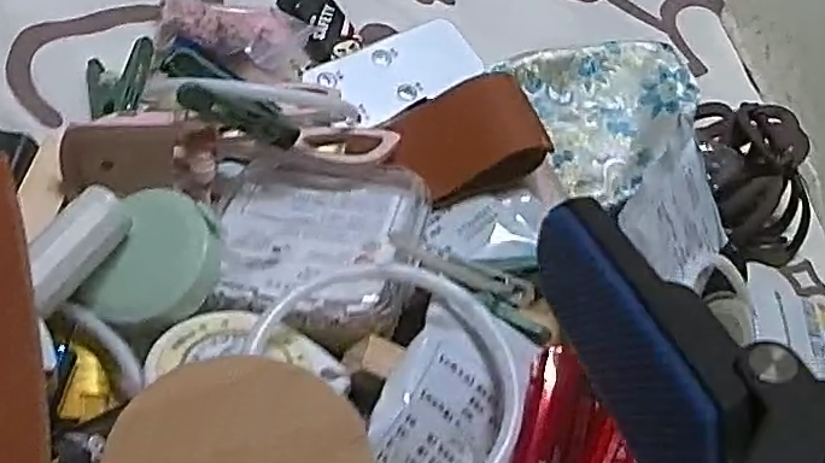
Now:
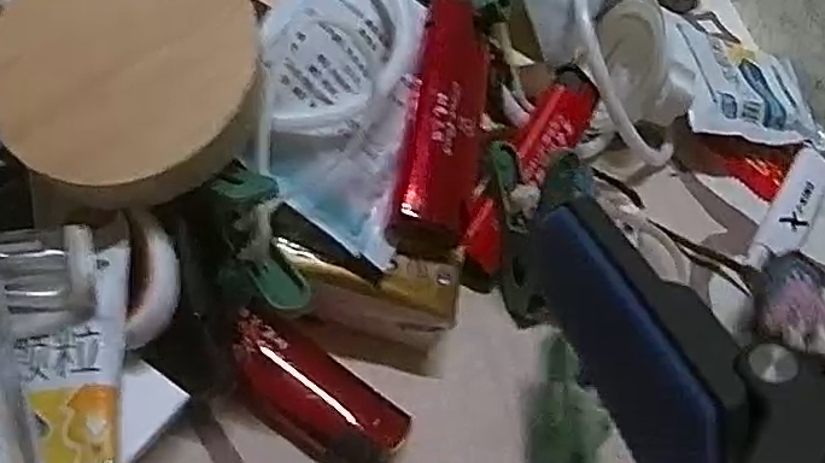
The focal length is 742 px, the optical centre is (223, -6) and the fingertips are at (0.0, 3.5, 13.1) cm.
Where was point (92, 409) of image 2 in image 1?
out of view
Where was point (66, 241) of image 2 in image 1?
out of view
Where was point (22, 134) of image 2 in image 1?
out of view
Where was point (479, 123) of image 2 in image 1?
out of view
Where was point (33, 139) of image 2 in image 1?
out of view
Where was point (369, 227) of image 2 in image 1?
out of view
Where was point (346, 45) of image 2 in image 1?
[455, 417]
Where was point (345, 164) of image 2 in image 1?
out of view
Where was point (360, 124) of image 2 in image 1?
out of view
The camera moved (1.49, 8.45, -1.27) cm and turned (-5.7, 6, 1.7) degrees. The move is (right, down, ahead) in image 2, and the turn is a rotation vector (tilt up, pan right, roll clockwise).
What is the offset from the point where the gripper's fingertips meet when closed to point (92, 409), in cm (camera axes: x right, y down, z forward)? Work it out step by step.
In image 1: out of view, so can't triangulate
Depth ≈ 11.9 cm
Right of the camera ≈ -2.4 cm
Down from the camera ≈ 7.6 cm
From the fingertips = (right, down, depth) − fingertips = (-2.4, 7.6, 11.9) − (0.0, 3.5, 13.1) = (-2.4, 4.1, -1.2) cm
Between the fingers? no
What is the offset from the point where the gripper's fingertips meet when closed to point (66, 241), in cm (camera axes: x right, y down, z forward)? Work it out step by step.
In image 1: out of view, so can't triangulate
Depth ≈ 14.0 cm
Right of the camera ≈ -3.1 cm
Down from the camera ≈ 4.9 cm
From the fingertips = (right, down, depth) − fingertips = (-3.1, 4.9, 14.0) − (0.0, 3.5, 13.1) = (-3.1, 1.4, 0.9) cm
Between the fingers? maybe
